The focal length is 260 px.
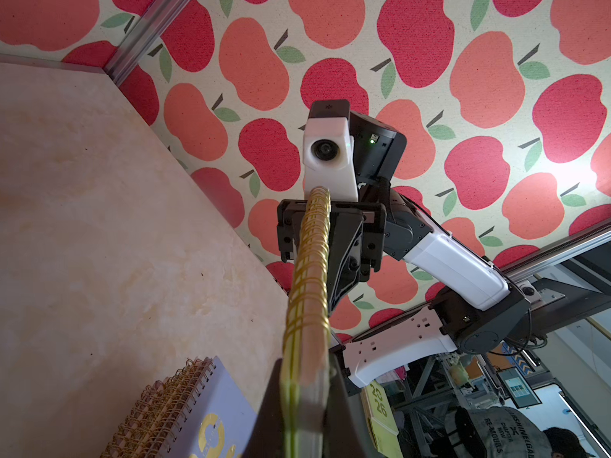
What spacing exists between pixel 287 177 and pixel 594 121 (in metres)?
0.720

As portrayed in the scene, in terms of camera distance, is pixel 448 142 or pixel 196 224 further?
pixel 448 142

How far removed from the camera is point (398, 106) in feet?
2.005

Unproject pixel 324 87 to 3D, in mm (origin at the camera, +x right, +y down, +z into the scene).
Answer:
(44, -314, 603)

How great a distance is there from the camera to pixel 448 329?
44.8 cm

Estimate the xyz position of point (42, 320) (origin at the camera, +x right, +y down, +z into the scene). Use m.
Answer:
(-0.282, 0.092, 0.264)

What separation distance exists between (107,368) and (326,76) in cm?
63.8

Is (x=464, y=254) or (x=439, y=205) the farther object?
(x=439, y=205)

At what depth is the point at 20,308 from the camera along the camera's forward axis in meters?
0.253

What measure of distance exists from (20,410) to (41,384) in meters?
0.021

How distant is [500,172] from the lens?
66.3 centimetres

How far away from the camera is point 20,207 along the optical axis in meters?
0.294

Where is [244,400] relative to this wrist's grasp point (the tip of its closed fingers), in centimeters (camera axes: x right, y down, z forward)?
(-7.0, 14.6, 21.5)

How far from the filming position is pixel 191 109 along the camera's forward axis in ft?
2.094

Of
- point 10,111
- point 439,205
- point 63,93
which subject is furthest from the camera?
point 439,205

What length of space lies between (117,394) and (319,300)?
342mm

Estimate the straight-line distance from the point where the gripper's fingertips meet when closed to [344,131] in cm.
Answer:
13.2

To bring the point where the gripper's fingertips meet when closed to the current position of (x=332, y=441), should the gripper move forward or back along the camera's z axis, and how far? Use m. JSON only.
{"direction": "back", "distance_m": 0.035}

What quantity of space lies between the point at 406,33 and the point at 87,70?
685mm

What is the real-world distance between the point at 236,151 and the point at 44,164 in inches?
15.53

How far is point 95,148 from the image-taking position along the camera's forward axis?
42.5 centimetres

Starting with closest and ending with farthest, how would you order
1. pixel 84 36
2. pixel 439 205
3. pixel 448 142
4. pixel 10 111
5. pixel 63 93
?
pixel 10 111 < pixel 63 93 < pixel 84 36 < pixel 448 142 < pixel 439 205

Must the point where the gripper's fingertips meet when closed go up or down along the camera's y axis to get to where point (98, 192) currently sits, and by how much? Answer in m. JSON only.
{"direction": "up", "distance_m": 0.103}

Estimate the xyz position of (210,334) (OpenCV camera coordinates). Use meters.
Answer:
(-0.168, 0.174, 0.448)

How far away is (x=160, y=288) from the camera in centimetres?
40.4

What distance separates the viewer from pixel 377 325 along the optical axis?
89.5 centimetres
